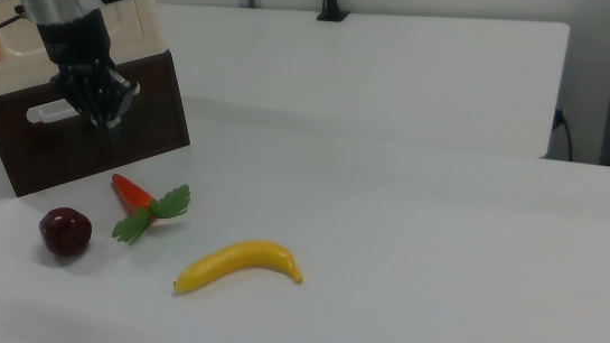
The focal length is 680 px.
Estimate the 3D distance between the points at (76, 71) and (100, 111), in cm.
5.7
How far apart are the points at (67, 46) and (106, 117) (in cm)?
11.1
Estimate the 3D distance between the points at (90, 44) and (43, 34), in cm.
5.4
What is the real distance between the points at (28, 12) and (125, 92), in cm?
13.9
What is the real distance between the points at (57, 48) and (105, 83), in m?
0.07
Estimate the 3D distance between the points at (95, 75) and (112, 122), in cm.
7.3
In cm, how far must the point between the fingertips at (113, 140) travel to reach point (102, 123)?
3.6
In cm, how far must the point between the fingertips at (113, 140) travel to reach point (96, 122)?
3.6
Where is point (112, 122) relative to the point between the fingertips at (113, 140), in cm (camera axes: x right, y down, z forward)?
0.5, -2.2, -3.0
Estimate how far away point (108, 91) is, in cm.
82.9
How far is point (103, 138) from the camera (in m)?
0.88
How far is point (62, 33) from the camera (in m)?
0.76
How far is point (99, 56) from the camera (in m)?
0.79
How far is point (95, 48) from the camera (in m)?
0.79
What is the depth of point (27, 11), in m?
0.76
